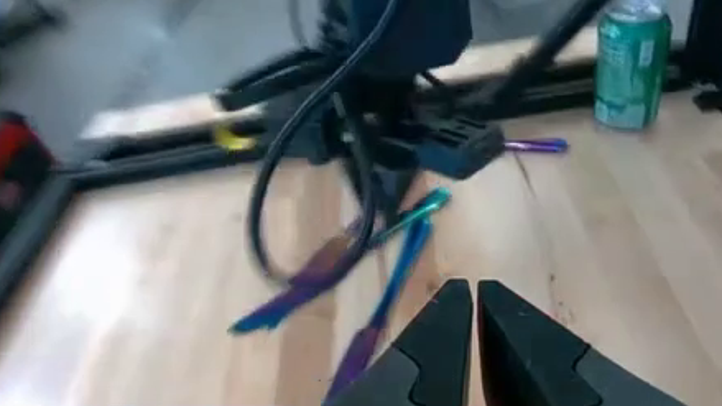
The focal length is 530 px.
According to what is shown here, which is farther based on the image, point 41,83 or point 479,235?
point 41,83

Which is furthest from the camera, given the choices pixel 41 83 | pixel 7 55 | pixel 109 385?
pixel 7 55

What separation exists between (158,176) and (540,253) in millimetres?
475

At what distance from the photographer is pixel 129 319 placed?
20.21 inches

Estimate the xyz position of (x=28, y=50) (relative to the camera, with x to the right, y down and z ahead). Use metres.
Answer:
(-2.396, -1.114, 4.211)

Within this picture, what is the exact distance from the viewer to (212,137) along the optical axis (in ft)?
2.328

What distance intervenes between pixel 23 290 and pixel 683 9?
2.466 feet

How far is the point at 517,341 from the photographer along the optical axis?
0.247ft

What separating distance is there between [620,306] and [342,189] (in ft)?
1.010

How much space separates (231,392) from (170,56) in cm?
342.9

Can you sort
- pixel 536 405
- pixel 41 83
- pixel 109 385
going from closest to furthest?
pixel 536 405, pixel 109 385, pixel 41 83

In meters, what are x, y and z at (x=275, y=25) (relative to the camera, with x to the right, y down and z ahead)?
(-0.532, -1.134, 3.512)

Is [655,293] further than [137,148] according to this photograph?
No

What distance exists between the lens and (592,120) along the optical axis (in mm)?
572

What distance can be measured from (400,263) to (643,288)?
0.206 meters

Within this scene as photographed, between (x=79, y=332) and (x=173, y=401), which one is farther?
(x=79, y=332)

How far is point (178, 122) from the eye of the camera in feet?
2.514

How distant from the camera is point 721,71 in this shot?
1.816 feet

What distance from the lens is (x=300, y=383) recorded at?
16.28 inches

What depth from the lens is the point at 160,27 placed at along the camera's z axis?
12.964 ft

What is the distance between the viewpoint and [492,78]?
0.642 meters

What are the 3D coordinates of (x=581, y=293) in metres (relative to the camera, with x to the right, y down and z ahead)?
(0.176, 0.072, 0.406)
